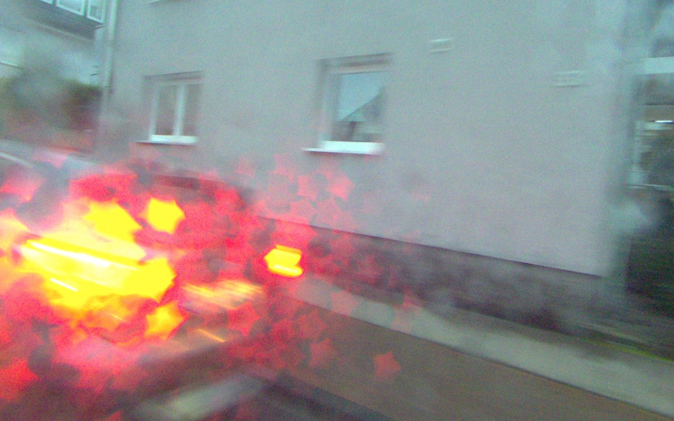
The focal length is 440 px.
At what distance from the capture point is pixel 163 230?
9.69 feet

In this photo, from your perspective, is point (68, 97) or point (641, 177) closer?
point (641, 177)

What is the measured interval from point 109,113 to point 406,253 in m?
7.84

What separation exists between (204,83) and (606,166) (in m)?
6.57

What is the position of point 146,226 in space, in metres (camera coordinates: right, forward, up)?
(-1.18, 2.83, -0.09)

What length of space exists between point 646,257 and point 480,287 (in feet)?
8.97

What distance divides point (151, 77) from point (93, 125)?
6.25 feet

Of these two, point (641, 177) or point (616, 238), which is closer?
point (616, 238)

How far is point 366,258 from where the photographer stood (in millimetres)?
5329

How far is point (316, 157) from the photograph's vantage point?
651 centimetres

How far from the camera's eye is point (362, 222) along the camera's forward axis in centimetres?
600

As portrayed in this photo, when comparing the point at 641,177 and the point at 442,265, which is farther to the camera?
the point at 641,177

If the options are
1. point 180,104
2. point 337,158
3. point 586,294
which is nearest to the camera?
point 586,294

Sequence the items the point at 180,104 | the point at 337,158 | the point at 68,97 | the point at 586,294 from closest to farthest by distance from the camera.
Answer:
the point at 586,294, the point at 337,158, the point at 180,104, the point at 68,97

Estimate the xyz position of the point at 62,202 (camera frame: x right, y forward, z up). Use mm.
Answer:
(-1290, 2165, 37)

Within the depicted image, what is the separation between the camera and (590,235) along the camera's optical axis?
4.38m

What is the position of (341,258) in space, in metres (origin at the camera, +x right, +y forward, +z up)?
(0.06, 5.23, -0.54)

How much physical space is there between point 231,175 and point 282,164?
121 cm

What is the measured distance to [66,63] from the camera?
63.8 ft

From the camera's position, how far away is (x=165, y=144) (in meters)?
8.76

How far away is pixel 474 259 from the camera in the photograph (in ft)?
16.1

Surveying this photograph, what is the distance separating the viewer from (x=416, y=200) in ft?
18.1

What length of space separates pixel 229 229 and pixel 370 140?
12.1 ft
